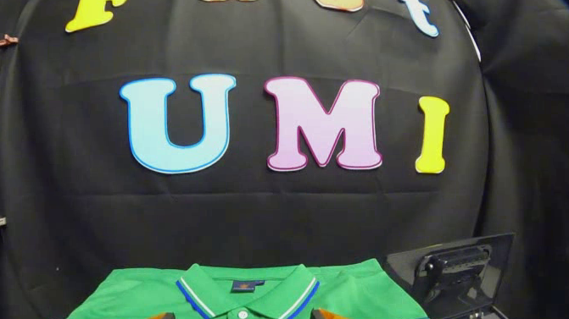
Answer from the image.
Prompt: How far away does the black cloth at [240, 222] sit from the point where this was shot (mm)? Answer in a sentence.
Response: The camera is separated from the black cloth at [240, 222] by 816 millimetres.

Prompt: Tell me if pixel [119, 214] is nearer to the camera than 2000 millimetres. (Y/N)
Response: Y.

Prompt: Can you tell if pixel [44, 273] is more than 370 millimetres away from the camera? (Y/N)
Response: Y.

Prompt: What depth does the camera see pixel [263, 63] at (mm)? Answer in a sentence.
Response: Judging by eye, pixel [263, 63] is 799 millimetres from the camera.

